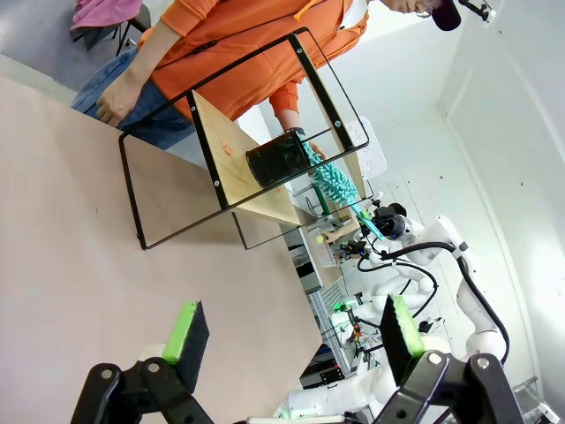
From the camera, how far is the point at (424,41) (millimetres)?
2172 millimetres
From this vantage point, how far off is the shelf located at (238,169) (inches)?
20.3 inches
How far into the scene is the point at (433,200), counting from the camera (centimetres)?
360.1 centimetres
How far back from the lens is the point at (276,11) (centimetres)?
56.5 centimetres
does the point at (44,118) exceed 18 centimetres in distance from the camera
yes
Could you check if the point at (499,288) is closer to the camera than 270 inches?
yes
